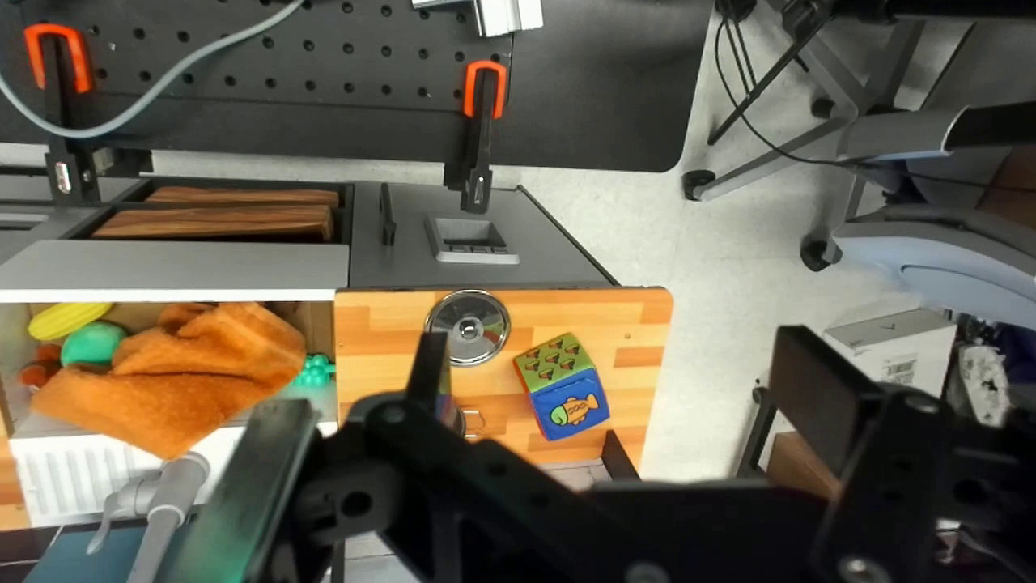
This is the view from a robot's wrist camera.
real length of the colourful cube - 11.0 cm
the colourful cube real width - 7.8 cm
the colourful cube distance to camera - 62.8 cm
